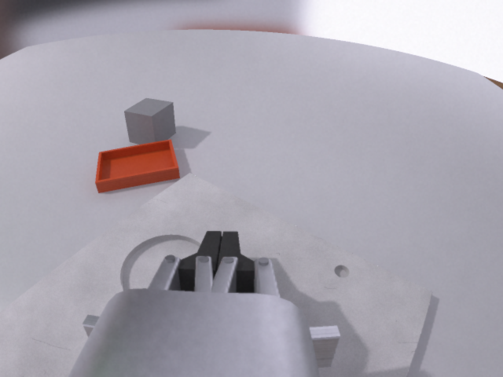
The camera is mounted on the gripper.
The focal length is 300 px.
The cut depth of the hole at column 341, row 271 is 0.004 m.
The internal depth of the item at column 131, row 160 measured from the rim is 0.008 m.
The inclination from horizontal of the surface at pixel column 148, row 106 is 0°.
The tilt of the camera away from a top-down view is 51°.
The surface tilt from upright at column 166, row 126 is 0°.
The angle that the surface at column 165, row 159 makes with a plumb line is 90°.
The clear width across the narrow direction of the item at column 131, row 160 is 0.042 m.
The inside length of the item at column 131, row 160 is 0.063 m.
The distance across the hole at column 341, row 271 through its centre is 0.009 m.
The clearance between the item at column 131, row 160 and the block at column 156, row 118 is 0.005 m.
